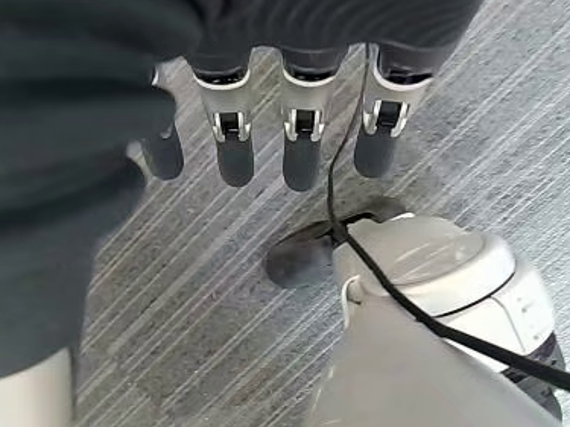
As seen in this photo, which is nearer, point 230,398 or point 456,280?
point 456,280

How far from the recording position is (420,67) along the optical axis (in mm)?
133

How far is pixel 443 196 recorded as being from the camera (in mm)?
559

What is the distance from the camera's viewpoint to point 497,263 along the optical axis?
10.22 inches

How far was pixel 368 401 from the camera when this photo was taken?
0.177 metres

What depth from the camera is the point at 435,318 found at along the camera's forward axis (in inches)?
9.99

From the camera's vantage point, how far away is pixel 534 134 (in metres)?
0.541

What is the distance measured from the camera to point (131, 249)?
60.5cm

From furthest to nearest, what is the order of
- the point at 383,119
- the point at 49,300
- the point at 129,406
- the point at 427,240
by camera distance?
the point at 129,406, the point at 427,240, the point at 383,119, the point at 49,300

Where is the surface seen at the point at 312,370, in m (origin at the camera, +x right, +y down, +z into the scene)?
(0.034, 0.199, 0.599)

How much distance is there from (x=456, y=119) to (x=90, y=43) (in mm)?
545

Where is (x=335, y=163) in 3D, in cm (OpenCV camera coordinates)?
(5.8, -5.8, 56.8)

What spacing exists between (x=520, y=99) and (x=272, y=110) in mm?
270

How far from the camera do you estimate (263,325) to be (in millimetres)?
599

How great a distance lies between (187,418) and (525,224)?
484 millimetres

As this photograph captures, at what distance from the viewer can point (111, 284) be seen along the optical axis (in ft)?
2.016

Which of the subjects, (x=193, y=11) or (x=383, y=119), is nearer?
(x=193, y=11)

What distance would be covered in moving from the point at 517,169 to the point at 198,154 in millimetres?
365

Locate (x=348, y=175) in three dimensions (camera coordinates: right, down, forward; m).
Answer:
(0.075, -0.044, 0.570)

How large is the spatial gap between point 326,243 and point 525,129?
25.0cm

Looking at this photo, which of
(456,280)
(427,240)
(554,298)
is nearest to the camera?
(456,280)

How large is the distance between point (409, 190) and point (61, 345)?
52.9 centimetres

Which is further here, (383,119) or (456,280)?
(456,280)
